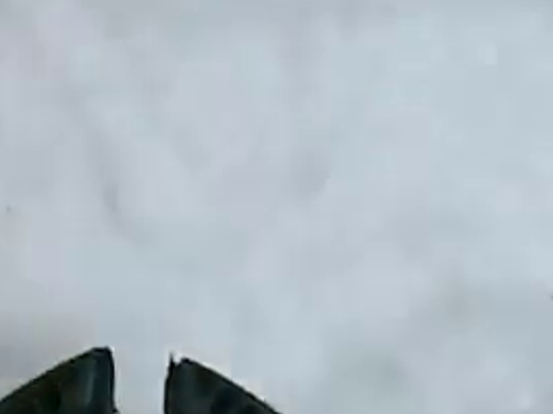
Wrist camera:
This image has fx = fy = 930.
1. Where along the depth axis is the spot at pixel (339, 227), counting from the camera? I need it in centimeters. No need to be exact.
18 cm
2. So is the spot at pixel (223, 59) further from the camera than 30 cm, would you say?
Nope
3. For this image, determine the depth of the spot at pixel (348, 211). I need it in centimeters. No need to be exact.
18 cm
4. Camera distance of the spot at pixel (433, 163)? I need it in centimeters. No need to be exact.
18 cm
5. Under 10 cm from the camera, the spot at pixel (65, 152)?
Nope
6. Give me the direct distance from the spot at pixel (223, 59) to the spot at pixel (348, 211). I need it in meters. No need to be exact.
0.04 m
